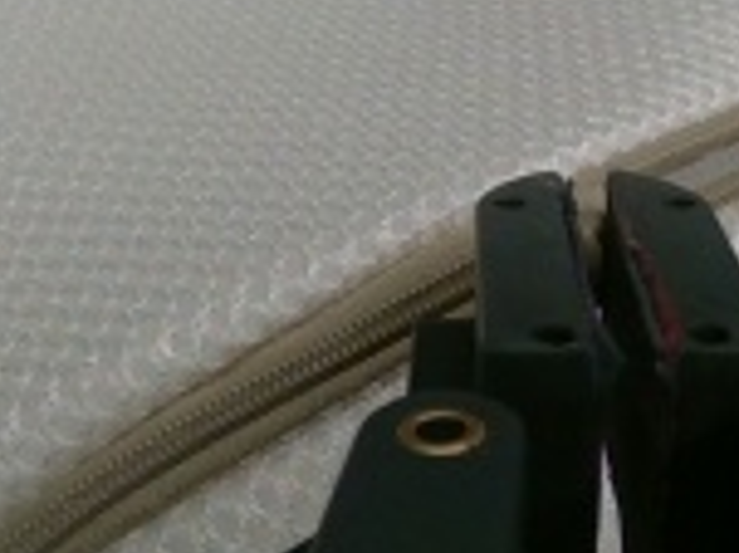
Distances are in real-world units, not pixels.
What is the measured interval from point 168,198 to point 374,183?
3.0 centimetres

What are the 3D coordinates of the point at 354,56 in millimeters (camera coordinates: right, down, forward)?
(-2, -39, 186)

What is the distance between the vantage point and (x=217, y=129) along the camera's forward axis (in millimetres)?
172

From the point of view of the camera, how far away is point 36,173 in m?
0.166

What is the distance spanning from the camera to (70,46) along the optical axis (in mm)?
184

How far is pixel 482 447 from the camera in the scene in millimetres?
72

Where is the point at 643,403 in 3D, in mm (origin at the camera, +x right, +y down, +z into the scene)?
(22, 10, 83)

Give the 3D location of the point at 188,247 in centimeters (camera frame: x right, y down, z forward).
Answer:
(-2.4, -0.4, 14.8)

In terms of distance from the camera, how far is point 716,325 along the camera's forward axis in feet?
0.260

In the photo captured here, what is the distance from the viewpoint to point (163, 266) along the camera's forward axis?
14.3cm

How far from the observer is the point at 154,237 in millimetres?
150

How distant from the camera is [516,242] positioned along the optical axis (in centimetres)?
9.5

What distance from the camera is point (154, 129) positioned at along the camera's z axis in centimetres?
17.2

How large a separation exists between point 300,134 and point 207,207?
0.075ft
